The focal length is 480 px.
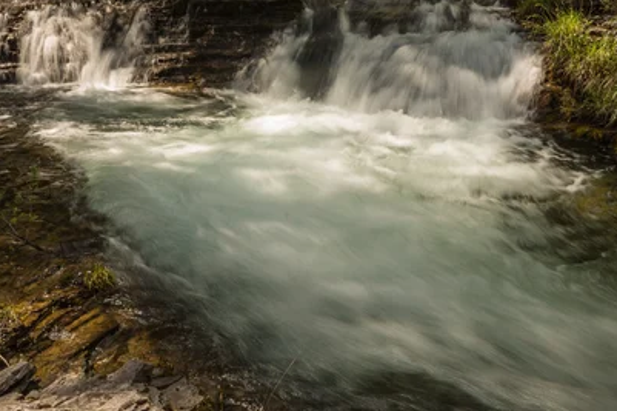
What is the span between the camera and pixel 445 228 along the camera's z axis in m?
4.87

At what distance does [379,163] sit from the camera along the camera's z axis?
618cm

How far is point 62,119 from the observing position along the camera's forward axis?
713 cm

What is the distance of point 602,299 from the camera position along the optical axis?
159 inches

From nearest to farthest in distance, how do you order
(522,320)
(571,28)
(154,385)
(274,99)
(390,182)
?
(154,385)
(522,320)
(390,182)
(571,28)
(274,99)

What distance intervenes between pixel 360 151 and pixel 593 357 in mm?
3801

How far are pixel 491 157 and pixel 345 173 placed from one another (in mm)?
1985

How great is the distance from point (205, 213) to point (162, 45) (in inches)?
224

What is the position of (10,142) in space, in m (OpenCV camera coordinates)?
(-3.77, -0.81, 5.98)

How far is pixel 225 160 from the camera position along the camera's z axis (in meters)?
6.03

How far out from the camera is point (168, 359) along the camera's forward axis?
9.31 ft

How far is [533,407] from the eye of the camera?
9.59 ft

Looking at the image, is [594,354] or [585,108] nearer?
[594,354]

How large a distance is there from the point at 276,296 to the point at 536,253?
254 cm

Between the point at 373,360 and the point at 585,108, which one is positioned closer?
the point at 373,360

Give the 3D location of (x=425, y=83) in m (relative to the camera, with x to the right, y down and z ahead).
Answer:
(1.96, -2.05, 7.90)

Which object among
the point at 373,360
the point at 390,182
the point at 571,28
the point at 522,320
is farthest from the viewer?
the point at 571,28

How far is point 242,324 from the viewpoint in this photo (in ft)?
11.1

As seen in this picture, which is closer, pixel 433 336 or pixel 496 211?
pixel 433 336

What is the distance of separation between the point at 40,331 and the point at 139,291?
26.7 inches

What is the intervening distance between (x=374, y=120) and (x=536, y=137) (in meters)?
2.37

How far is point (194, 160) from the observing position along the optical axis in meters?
5.97

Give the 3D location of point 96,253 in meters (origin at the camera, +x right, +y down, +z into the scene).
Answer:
(-1.68, 0.37, 3.81)
